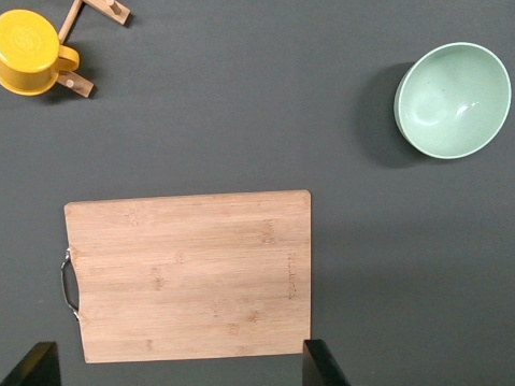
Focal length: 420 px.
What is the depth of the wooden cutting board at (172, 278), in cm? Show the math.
True size ≈ 32.4 cm
Opposite edges: (78, 283), (310, 271)
Apparent size = √((310 - 78)² + (283 - 271)²) = 232 px
Distance from the camera = focal length · true size / apparent size = 420 · 32.4 / 232 = 58.7 cm
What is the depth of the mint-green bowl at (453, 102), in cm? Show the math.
True size ≈ 13.0 cm
Opposite edges: (416, 62), (491, 138)
Apparent size = √((491 - 416)² + (138 - 62)²) = 107 px
Distance from the camera = focal length · true size / apparent size = 420 · 13.0 / 107 = 51.0 cm
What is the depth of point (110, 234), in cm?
56.8
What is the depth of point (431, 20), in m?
0.523
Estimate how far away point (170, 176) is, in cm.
56.3
